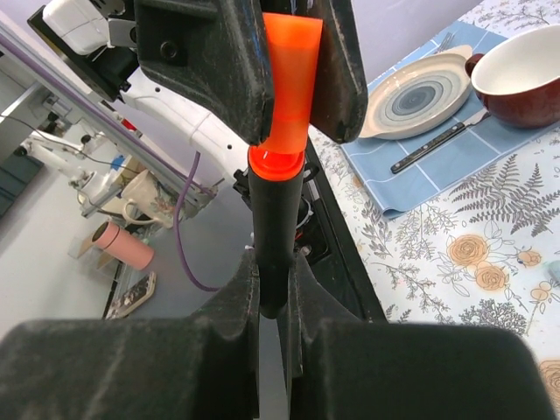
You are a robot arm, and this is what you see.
[request] Tell which is farther away: the black pen at 278,210 or the plate at 420,92.
[A] the black pen [B] the plate
[reply] B
[request] What's the camera depth reading for the surface at 17,218?
[A] 223.9 cm [B] 414.1 cm
[reply] A
[request] Is the dark knife at 437,144 more in the foreground than the brown bowl at 521,74?
[A] Yes [B] No
[reply] B
[request] How far is the surface at 209,226 from me, looking through this camera?
[A] 38.6 cm [B] 77.1 cm
[reply] B
